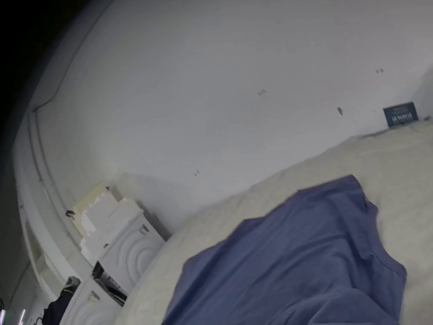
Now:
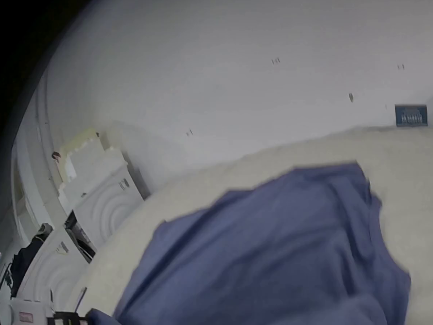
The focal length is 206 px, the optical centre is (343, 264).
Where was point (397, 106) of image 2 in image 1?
[385, 109]
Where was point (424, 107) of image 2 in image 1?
[411, 104]
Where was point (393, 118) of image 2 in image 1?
[384, 121]
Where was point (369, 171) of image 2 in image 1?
[364, 180]
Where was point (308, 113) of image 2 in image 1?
[303, 134]
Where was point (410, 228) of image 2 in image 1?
[404, 225]
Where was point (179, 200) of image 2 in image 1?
[200, 236]
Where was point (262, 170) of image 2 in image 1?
[271, 197]
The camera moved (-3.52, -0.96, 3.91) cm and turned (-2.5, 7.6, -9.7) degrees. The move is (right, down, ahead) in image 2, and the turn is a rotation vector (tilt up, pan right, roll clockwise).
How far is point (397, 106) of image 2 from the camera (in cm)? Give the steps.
Same point in image 1: (385, 109)
Lens distortion: too large to triangulate
Depth: about 85.8 cm
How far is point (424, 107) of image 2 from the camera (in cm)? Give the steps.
Same point in image 1: (411, 104)
Lens distortion: too large to triangulate
Depth: about 84.6 cm
